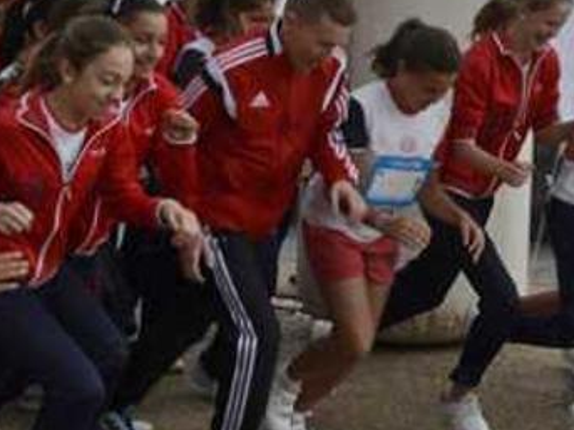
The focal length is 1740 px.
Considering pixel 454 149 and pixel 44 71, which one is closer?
pixel 44 71

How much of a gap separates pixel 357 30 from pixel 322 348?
2388mm

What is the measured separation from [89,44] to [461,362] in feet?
7.57

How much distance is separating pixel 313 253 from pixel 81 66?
1494 mm

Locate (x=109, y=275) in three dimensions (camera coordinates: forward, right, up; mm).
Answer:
(6317, -646, -220)

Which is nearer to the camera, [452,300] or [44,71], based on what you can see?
[44,71]

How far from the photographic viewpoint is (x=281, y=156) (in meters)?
5.89

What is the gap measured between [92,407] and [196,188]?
121 cm

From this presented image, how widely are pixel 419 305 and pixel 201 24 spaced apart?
1.36 meters

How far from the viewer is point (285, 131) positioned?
5880 mm

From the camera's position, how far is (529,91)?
673cm

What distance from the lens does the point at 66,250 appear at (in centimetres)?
531

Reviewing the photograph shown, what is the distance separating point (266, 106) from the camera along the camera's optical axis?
5812 mm

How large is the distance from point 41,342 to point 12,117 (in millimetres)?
697

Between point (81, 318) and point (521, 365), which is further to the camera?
point (521, 365)

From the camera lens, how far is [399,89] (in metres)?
6.23

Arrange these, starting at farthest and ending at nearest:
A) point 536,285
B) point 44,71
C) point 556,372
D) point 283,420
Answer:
1. point 536,285
2. point 556,372
3. point 283,420
4. point 44,71

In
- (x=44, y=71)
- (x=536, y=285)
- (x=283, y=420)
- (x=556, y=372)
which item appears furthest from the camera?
(x=536, y=285)

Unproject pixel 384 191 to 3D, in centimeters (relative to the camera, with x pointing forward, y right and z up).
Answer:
(616, 34, 8)

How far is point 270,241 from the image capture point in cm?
599

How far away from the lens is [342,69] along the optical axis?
19.6ft

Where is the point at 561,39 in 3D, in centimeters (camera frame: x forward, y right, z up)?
(870, 134, 86)

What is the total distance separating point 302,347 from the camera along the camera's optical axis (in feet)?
27.2
